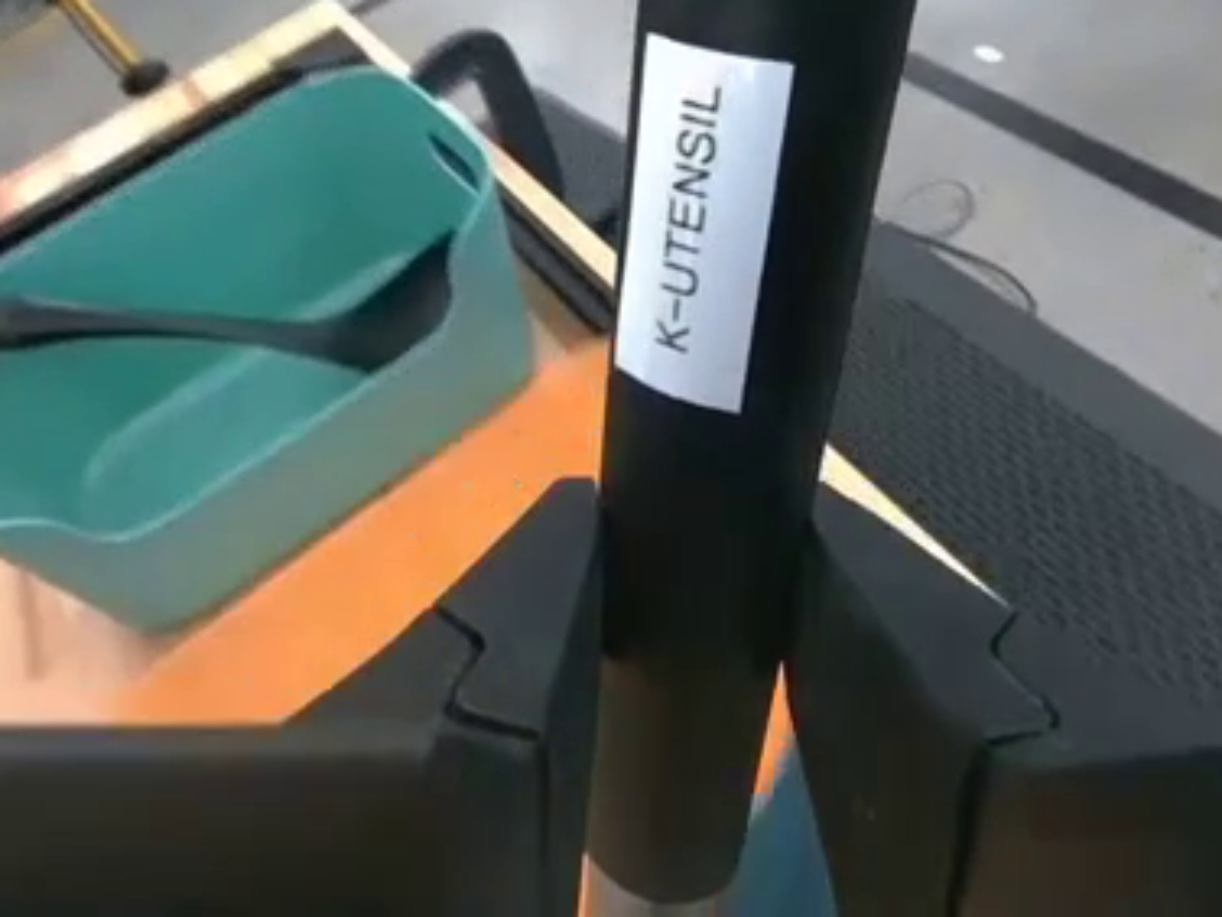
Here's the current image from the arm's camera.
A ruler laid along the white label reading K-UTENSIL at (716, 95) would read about 1 inch.
